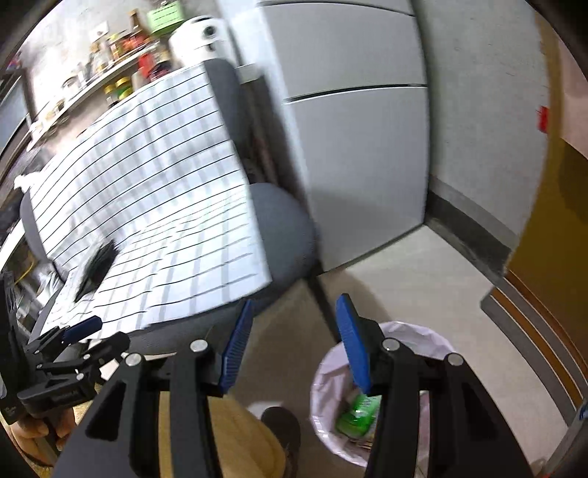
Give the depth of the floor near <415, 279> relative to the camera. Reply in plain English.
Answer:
In camera coordinates, the floor near <415, 279> has a depth of 727 mm.
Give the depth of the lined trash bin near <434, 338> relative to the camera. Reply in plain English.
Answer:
In camera coordinates, the lined trash bin near <434, 338> has a depth of 320 mm.
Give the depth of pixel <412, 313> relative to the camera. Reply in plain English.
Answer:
In camera coordinates, pixel <412, 313> has a depth of 641 mm.
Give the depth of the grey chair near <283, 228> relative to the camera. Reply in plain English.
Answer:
In camera coordinates, the grey chair near <283, 228> has a depth of 318 mm.
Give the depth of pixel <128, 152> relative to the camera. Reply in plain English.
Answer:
In camera coordinates, pixel <128, 152> has a depth of 405 mm.
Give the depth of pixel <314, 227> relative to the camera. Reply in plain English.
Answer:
In camera coordinates, pixel <314, 227> has a depth of 316 mm.
